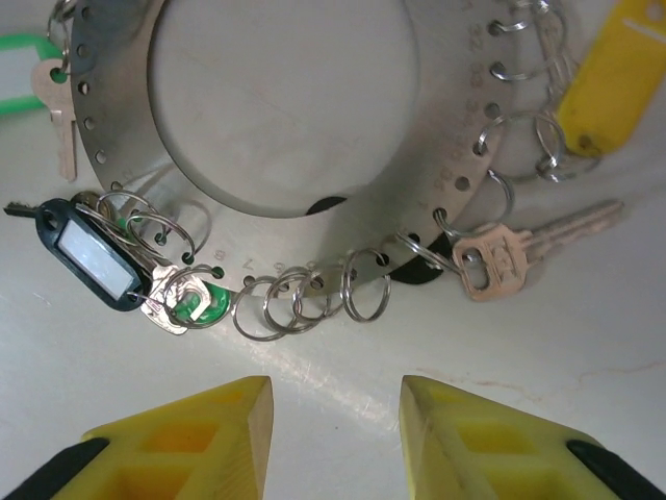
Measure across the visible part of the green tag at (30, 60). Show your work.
Real span ≈ 2.3 cm
Endpoints: (30, 34), (30, 108)
Apparent span = 108 − 34 = 74 px
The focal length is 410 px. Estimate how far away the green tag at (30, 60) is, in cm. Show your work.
Distance from the camera = focal length × real span / apparent span = 410 × 2.3 / 74 = 12.7 cm
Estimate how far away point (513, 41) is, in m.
0.121
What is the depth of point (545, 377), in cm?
13.7
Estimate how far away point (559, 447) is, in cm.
6.1
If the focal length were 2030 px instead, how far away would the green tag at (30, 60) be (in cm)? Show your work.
Distance from the camera = focal length × real span / apparent span = 2030 × 2.3 / 74 = 63.1 cm
